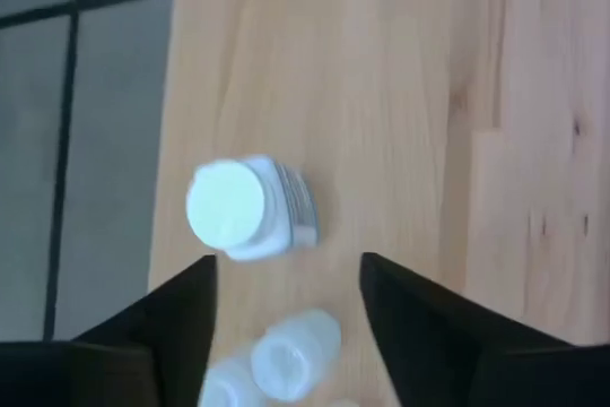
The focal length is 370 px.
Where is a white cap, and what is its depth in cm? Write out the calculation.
Position in the image: (226, 196)
Edges: (226, 161), (226, 248)
Size in the image = 248 − 161 = 87 px
Physical size ≈ 3.9 cm
Distance = focal length × physical size ÷ size in the image = 370 × 3.9 ÷ 87 = 16.6 cm
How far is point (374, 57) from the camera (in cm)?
22.2
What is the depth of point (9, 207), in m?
1.821
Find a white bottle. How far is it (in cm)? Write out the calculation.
Position in the image: (294, 355)
Edges: (271, 327), (322, 378)
Size in the image = √((322 − 271)² + (378 − 327)²) = 72 px
Physical size ≈ 3.4 cm
Distance = focal length × physical size ÷ size in the image = 370 × 3.4 ÷ 72 = 17.5 cm
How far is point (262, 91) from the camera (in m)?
0.251
